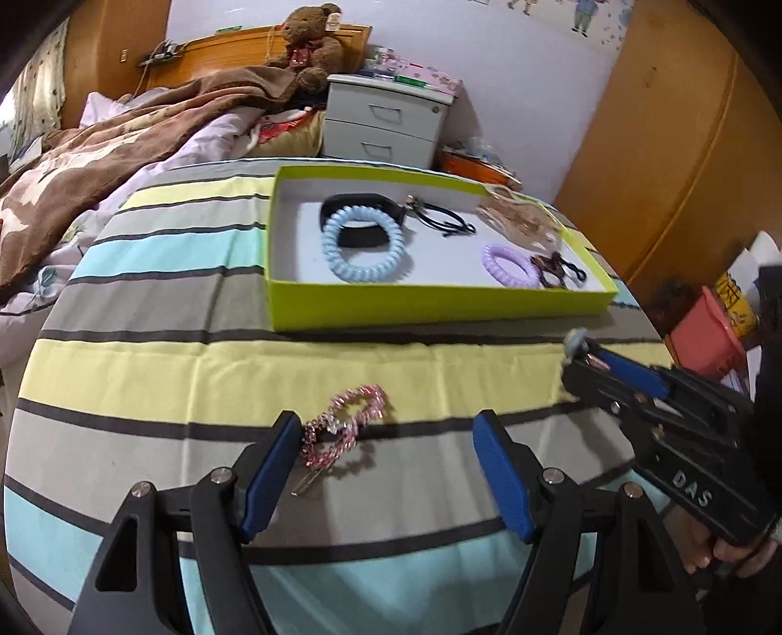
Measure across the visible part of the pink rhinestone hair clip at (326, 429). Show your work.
True size ≈ 2.0 cm
Edge pixels: (315, 417), (346, 451)
Apparent size = √((346 - 315)² + (451 - 417)²) = 46 px
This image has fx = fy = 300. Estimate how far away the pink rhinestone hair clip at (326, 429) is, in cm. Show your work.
Depth = focal length · true size / apparent size = 300 · 2.0 / 46 = 13.0 cm
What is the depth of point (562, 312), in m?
0.203
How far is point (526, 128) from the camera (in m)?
1.016
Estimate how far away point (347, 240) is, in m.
0.195
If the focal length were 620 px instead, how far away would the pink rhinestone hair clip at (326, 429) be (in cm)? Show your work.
Depth = focal length · true size / apparent size = 620 · 2.0 / 46 = 27.0 cm
